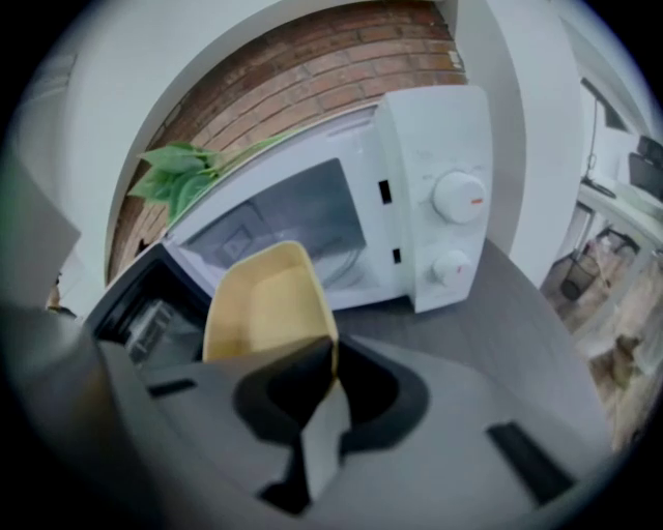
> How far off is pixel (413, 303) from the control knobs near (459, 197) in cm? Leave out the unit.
15.2
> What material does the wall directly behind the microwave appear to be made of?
Red brick
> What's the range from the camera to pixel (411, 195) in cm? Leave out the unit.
10.7
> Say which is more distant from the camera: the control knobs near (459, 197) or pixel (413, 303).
pixel (413, 303)
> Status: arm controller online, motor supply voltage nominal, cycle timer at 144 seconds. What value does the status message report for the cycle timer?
The cycle timer is reported at 144 seconds.
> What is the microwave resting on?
A grey surface
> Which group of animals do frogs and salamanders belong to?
Frogs and salamanders belong to the amphibians.
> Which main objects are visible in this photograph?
The photograph shows an open white microwave, a yellow tray, a gripper, green leaves and a brick wall.
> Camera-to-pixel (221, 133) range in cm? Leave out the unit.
35.5
